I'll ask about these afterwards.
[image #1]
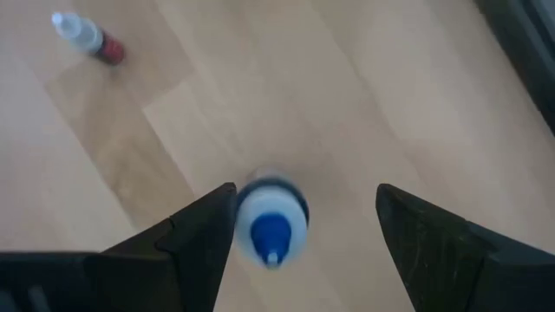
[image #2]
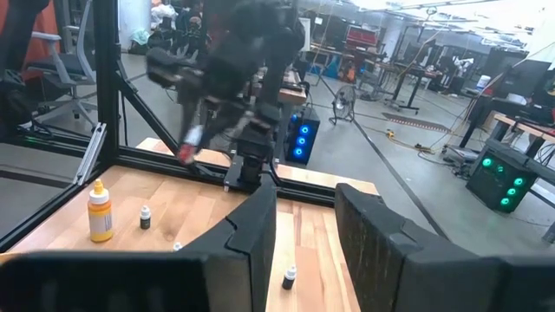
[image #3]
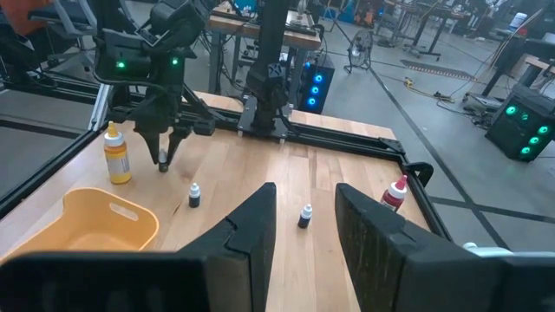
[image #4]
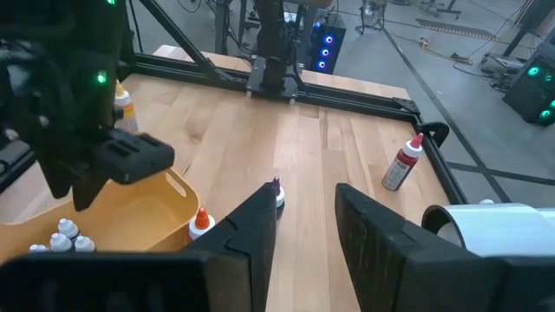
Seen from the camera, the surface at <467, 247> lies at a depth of 11.0 inches.
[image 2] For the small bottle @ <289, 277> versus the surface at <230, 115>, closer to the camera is the surface at <230, 115>.
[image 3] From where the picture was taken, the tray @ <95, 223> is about 15.9 inches away.
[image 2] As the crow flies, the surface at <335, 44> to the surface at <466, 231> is 148.8 inches.
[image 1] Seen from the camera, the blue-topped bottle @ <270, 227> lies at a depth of 3.7 inches.
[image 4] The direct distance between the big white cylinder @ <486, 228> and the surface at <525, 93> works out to 140.4 inches.
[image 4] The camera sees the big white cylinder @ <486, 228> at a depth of 11.5 inches.
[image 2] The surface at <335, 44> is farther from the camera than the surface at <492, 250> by 105.6 inches.
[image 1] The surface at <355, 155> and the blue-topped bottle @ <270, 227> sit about 4.8 inches from each other.
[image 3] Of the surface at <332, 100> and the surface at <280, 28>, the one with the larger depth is the surface at <332, 100>.
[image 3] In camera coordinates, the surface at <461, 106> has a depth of 164.0 inches.
